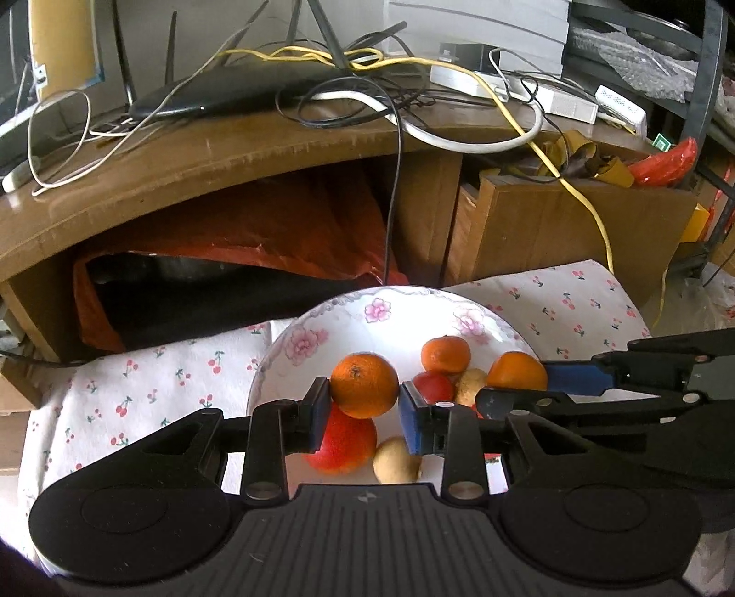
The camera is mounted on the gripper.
Question: Where in the image do you see a small tangerine, and how far from the camera (in centimetres)?
Answer: (446, 355), 20.1 centimetres

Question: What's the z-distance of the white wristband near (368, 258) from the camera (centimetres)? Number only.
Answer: No white wristband in view.

